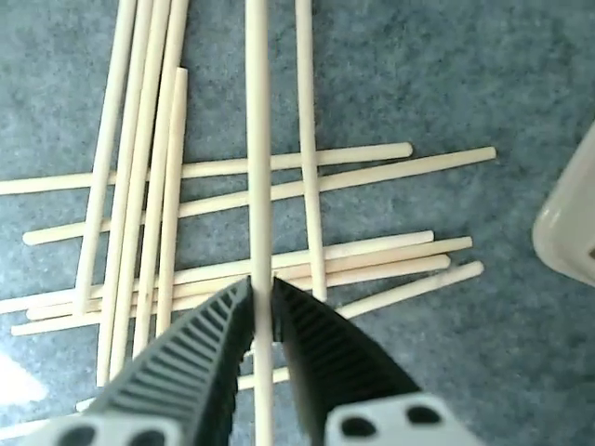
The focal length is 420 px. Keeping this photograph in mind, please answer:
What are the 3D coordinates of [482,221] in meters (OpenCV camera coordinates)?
(0.074, -0.001, 0.167)

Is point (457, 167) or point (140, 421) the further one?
point (457, 167)

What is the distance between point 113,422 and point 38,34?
0.154 m

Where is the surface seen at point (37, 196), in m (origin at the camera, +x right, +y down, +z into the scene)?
(-0.108, -0.011, 0.175)

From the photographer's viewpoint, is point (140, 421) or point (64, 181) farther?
point (64, 181)

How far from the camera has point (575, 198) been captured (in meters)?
0.156

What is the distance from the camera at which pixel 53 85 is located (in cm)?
16.5

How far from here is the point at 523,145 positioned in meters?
0.160

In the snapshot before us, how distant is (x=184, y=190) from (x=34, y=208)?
0.211 feet

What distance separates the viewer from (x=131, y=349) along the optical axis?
0.604 feet

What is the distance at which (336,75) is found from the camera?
159 mm

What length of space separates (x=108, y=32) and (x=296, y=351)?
0.139 meters

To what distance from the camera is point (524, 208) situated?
0.543 ft

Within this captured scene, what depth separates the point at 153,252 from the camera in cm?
17.1

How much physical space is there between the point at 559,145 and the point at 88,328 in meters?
0.209

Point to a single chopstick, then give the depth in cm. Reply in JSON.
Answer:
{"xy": [258, 139], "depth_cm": 12.0}

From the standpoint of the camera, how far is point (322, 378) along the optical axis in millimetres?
89
